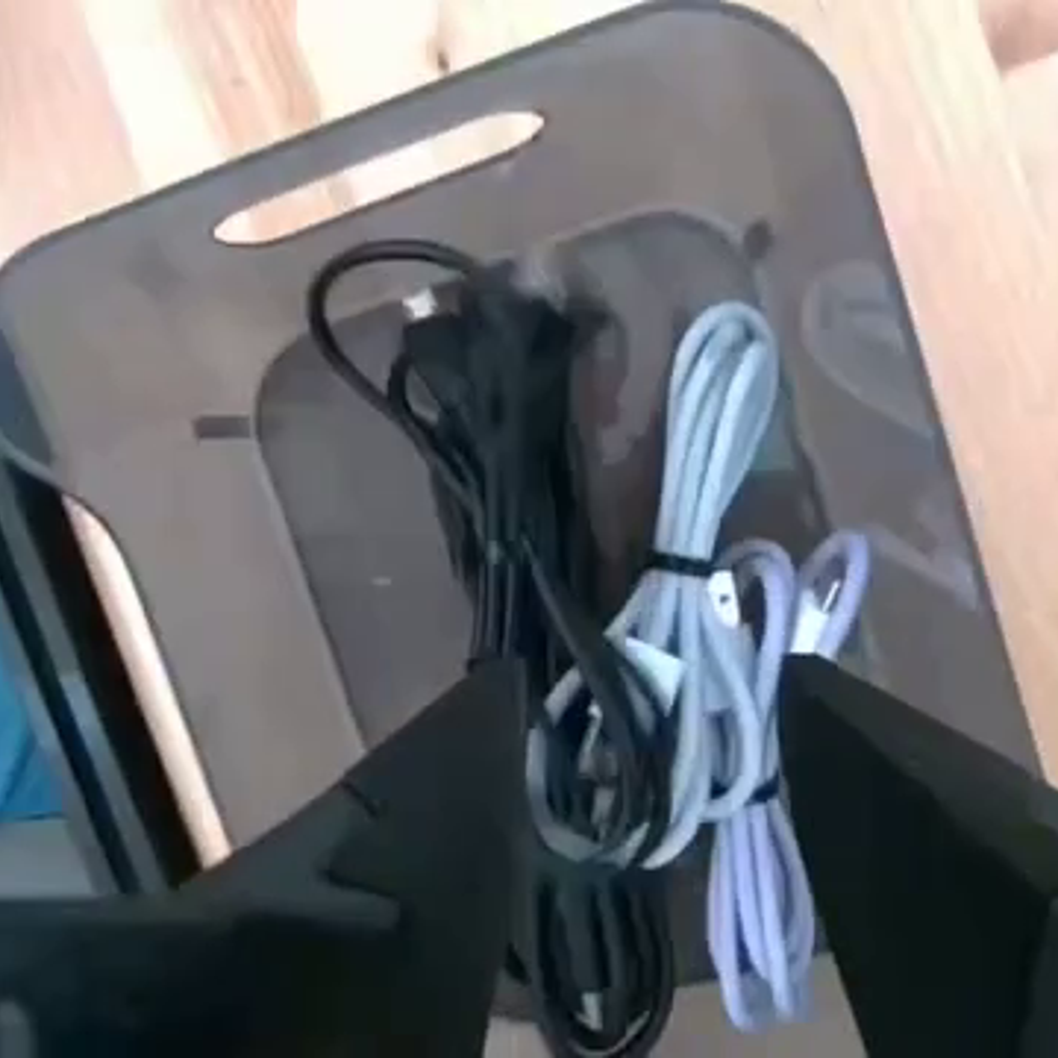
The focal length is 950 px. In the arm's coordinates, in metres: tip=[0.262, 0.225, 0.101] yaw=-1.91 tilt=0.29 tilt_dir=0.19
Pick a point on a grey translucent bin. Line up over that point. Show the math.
Grey translucent bin: at (680, 201)
Going straight down, the gripper lands at: (693, 588)
Gap right in the picture ~ -0.005 m
Gap up in the picture ~ 0.078 m
Picture right, in the arm's axes = (cos(yaw), sin(yaw)) = (cos(-1.91), sin(-1.91)) = (-0.333, -0.943)
Picture up, in the arm's axes = (-sin(yaw), cos(yaw)) = (0.943, -0.333)
Move = gap right * picture right + gap up * picture up = -0.005 * (-0.333, -0.943) + 0.078 * (0.943, -0.333) = (0.075, -0.021) m
New position = tip + move = (0.262, 0.225) + (0.075, -0.021) = (0.337, 0.204) m
Distance to move = sqrt(0.075**2 + (-0.021)**2) = 0.078 m
Already lined up (within 0.02 m)? 0.078 >= 0.02, so no
